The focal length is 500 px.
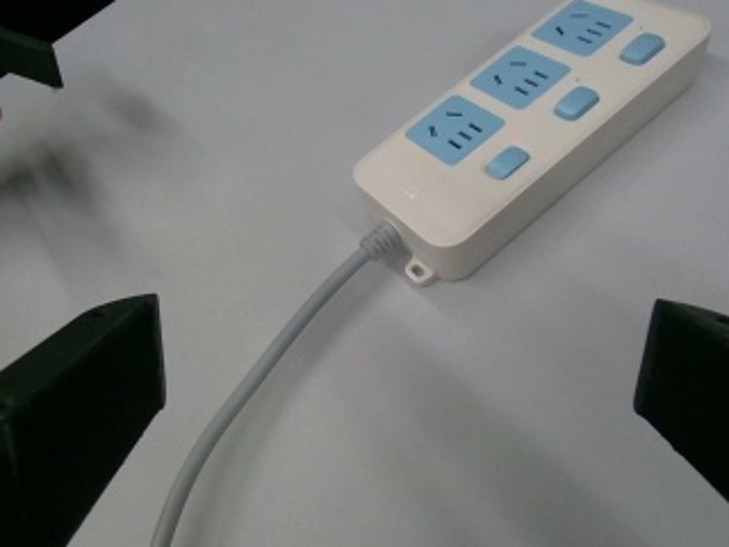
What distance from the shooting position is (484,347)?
20.2cm

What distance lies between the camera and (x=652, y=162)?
22.6cm

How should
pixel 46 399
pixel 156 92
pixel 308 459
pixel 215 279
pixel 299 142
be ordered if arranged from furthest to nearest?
pixel 156 92
pixel 299 142
pixel 215 279
pixel 308 459
pixel 46 399

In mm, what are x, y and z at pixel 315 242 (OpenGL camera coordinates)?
(-25, 16, -254)

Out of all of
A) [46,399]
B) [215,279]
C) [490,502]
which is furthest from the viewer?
[215,279]

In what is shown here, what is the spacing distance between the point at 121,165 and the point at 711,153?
1.122 ft

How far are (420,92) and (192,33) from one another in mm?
231

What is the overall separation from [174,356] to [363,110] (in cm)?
17.6

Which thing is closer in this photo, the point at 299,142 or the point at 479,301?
the point at 479,301

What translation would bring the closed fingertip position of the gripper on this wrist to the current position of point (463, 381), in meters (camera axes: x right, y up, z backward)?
(0.034, -0.036, -0.084)

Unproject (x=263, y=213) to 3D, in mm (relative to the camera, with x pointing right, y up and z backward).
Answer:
(-57, 34, -275)

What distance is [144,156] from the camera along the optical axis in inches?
13.19

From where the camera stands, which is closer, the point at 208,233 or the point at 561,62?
the point at 561,62

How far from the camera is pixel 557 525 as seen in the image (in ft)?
0.538

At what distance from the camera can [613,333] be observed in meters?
0.191

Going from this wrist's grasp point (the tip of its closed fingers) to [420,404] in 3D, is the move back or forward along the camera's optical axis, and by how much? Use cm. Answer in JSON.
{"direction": "forward", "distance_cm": 8.4}

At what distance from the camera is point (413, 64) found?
0.306 metres

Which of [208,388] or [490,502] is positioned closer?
[490,502]

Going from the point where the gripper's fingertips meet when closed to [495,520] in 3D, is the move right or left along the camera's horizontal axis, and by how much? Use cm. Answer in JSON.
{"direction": "right", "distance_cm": 3.9}

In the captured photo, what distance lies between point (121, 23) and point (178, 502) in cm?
44.4

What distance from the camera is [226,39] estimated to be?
0.385 meters

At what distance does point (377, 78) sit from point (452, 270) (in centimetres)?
15.7

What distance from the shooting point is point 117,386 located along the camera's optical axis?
7.6 centimetres

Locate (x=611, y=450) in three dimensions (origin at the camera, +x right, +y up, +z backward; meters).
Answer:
(0.084, -0.060, -0.171)

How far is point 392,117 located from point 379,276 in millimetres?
106

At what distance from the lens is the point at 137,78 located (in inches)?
15.45

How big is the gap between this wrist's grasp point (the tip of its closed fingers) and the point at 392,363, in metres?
0.101
